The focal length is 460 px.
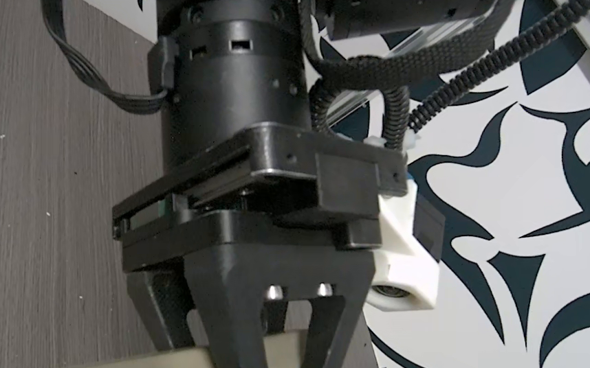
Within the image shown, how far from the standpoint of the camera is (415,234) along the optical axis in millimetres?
216

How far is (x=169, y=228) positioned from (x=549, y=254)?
1.983ft

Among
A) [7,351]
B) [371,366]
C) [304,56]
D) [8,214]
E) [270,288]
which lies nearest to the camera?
[270,288]

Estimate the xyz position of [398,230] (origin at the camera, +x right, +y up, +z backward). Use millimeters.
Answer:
(42, -19, -203)

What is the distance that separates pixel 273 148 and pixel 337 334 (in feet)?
0.227

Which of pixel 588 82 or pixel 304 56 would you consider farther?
pixel 588 82

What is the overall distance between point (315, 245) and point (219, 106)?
5.3 centimetres

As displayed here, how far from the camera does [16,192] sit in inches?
13.13

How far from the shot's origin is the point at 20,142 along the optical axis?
0.357 meters

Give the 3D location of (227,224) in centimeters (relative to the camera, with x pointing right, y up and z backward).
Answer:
(-2.0, -1.1, -12.6)

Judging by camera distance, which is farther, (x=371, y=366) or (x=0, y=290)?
(x=371, y=366)

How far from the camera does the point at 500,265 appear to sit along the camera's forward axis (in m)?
0.655

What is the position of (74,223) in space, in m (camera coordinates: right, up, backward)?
(-0.185, -0.031, -0.362)

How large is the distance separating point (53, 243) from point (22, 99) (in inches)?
5.05

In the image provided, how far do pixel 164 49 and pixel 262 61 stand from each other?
0.111 feet

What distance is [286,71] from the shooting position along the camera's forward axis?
0.538ft

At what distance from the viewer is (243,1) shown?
0.162m

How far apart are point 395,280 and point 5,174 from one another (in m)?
0.300

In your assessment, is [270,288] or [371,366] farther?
[371,366]

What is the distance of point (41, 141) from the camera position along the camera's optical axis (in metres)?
0.375

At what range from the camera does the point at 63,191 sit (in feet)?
1.210

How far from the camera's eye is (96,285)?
13.91 inches

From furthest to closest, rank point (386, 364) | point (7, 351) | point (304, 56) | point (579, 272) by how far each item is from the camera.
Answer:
1. point (386, 364)
2. point (579, 272)
3. point (7, 351)
4. point (304, 56)
